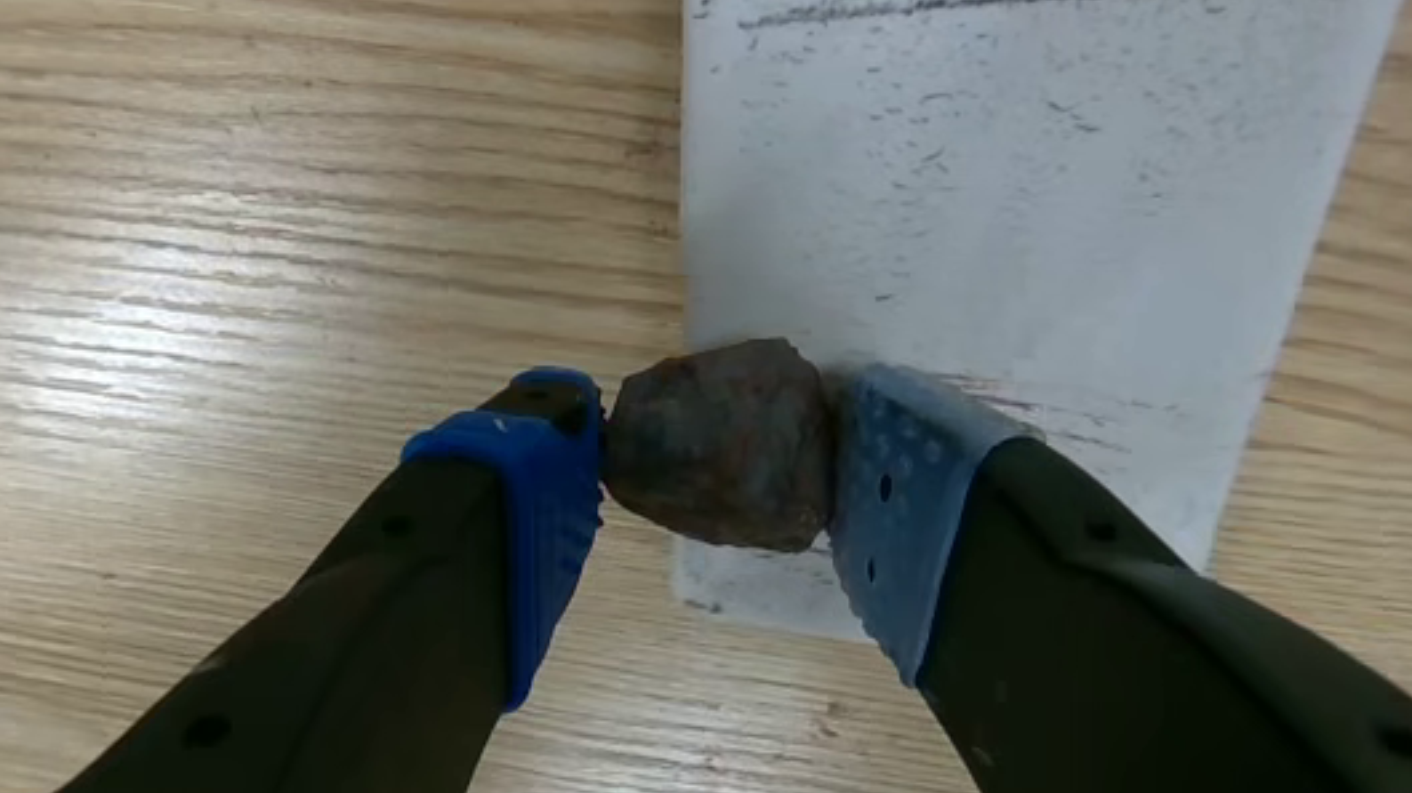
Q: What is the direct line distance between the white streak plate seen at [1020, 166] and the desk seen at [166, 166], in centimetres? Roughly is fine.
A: 10 centimetres
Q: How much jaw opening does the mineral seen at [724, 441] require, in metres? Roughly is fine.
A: 0.03 metres
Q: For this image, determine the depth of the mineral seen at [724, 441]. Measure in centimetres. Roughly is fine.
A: 13 centimetres
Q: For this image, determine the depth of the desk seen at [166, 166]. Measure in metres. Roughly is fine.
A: 0.13 metres
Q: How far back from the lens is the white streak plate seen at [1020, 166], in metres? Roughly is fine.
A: 0.10 metres
